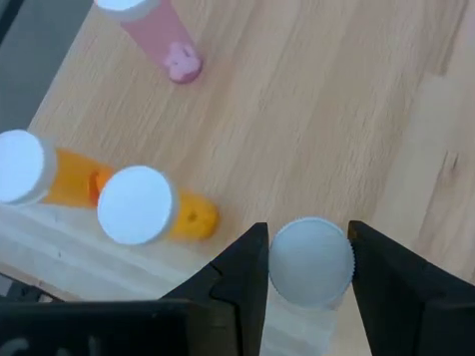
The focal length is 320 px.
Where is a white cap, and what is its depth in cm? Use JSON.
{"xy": [15, 167], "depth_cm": 10.9}
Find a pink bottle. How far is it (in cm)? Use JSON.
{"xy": [148, 18], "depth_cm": 12.8}
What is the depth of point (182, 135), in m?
0.17
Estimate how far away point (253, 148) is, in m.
0.17
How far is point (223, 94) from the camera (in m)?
0.17
